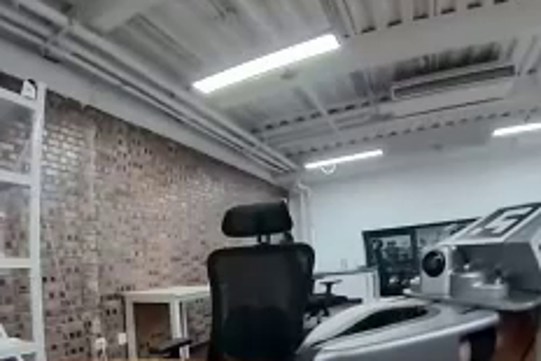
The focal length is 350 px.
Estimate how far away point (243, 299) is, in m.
1.563
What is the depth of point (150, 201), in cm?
345.6
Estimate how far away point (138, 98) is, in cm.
339.3
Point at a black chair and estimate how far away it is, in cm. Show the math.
Pixel: (262, 303)
Edge pixels: (208, 284), (313, 284)
Size in pixels = 313 - 208 = 105 px
Real size: about 49.0 cm
Distance from the camera = focal length * real size / size in pixels = 350 * 49.0 / 105 = 163.3 cm
